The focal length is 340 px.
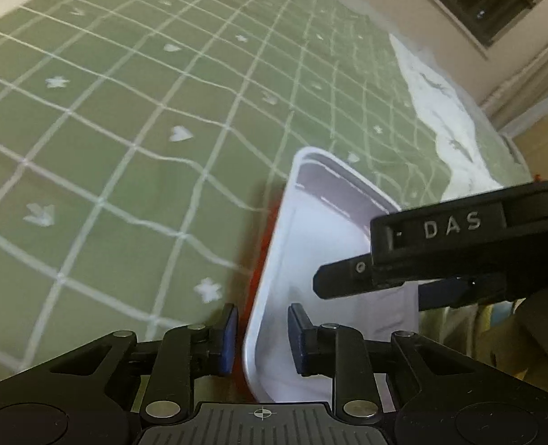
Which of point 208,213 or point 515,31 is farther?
point 515,31

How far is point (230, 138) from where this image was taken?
0.239 m

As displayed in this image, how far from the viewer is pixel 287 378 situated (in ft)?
0.518

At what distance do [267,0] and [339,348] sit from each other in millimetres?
538

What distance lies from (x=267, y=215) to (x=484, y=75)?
230.8 cm

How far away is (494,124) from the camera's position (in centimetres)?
183.6

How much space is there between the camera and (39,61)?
17.7cm

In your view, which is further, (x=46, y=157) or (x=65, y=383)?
(x=46, y=157)

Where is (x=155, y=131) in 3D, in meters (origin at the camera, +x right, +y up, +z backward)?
(-0.076, 0.060, -0.205)

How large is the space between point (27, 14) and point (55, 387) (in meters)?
0.303

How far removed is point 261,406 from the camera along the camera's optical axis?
0.062m

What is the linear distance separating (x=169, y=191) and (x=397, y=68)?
0.665 meters

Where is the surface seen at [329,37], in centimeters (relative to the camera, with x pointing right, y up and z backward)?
(9.7, 31.4, -50.6)

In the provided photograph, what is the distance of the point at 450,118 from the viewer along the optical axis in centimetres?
69.4

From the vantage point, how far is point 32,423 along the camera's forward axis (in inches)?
1.75

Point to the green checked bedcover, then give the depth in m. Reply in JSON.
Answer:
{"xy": [80, 150], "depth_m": 0.167}

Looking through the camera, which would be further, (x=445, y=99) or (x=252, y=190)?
(x=445, y=99)

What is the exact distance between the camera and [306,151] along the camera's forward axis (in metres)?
0.212
